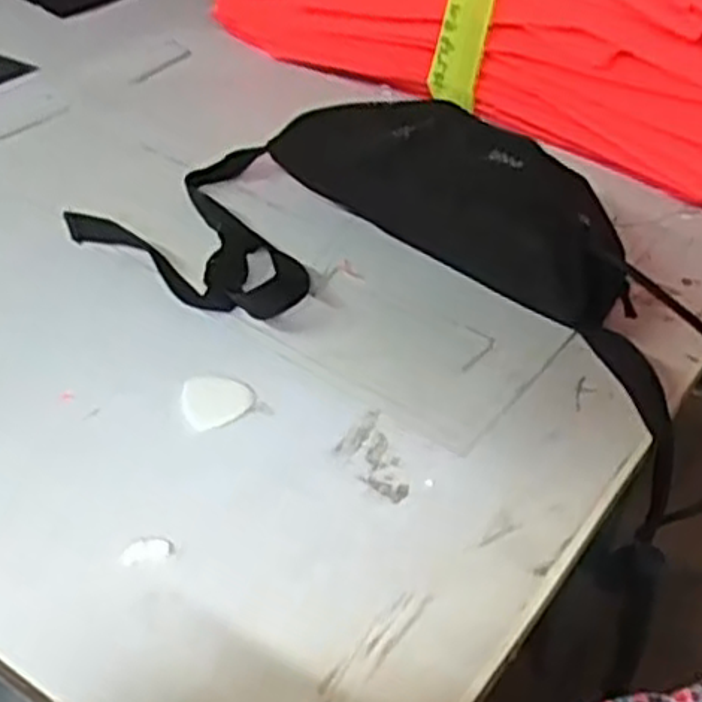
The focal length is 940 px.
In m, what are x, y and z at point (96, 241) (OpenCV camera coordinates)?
(-0.179, -0.077, 0.655)

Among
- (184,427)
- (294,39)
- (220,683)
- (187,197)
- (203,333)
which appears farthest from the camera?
(294,39)

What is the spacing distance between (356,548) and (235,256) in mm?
238

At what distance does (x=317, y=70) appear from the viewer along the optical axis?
0.88 meters

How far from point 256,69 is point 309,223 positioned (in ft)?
0.79

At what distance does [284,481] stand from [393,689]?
131 millimetres

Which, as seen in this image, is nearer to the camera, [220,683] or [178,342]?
[220,683]

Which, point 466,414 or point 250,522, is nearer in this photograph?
point 250,522

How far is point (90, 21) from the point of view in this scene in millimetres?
995

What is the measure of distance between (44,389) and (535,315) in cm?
31.6

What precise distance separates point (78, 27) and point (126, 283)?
1.591 ft

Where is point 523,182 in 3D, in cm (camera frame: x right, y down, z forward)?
(10.7, -10.4, 58.1)

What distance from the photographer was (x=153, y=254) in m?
0.63

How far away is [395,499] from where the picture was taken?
19.86 inches

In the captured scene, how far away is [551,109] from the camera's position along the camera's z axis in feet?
2.52

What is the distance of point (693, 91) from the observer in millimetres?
712

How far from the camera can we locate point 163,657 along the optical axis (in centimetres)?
42.8

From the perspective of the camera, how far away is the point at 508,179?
1.912 feet

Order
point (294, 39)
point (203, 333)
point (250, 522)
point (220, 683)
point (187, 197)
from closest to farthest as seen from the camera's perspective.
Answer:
point (220, 683) < point (250, 522) < point (203, 333) < point (187, 197) < point (294, 39)

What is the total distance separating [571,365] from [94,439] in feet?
0.95

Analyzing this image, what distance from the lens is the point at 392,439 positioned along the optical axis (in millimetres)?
534

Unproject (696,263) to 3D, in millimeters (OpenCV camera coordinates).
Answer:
(251, -64, 687)

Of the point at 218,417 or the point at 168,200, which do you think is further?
the point at 168,200
